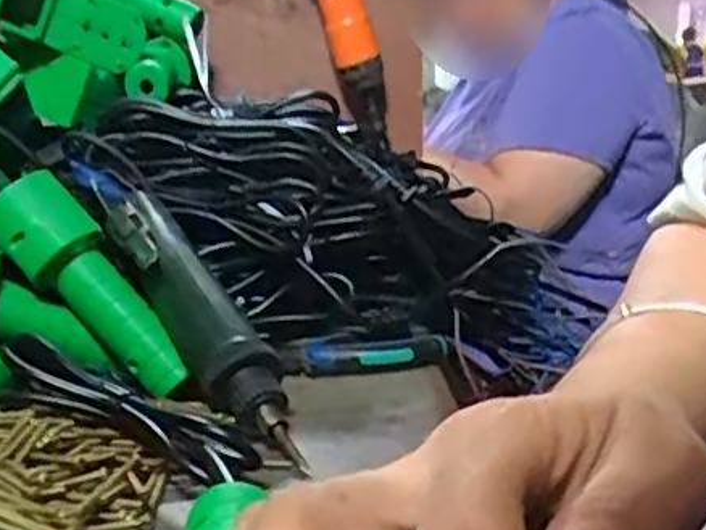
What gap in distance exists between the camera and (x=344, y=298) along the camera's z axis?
0.637m

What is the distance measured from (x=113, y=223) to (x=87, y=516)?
0.227 meters

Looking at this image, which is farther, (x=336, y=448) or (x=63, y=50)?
(x=63, y=50)

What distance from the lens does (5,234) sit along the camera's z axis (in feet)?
1.668

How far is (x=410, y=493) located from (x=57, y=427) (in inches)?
10.59

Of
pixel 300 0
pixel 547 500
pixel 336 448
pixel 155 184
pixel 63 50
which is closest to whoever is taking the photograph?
pixel 547 500

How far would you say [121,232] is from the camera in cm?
54.2

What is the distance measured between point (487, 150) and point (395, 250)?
26.46 inches

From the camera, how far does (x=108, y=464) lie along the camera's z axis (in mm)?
402

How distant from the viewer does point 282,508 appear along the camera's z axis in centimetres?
18.3

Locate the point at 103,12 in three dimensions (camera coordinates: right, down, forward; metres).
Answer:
(-0.194, -0.197, 0.709)

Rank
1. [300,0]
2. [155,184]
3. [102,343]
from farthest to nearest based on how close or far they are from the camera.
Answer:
[300,0] > [155,184] > [102,343]

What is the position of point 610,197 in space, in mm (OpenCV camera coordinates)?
(357, -94, 1289)

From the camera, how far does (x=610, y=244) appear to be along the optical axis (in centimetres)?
130.6

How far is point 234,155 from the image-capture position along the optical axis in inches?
25.71

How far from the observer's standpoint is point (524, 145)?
1270 mm

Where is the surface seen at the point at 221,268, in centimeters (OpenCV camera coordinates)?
(-9.0, 0.2, 61.9)

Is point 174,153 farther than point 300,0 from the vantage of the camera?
No

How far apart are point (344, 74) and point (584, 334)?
304 mm

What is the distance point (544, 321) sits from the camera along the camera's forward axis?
2.306 feet

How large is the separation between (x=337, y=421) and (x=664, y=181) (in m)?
1.000

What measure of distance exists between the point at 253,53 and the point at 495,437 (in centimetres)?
67.5
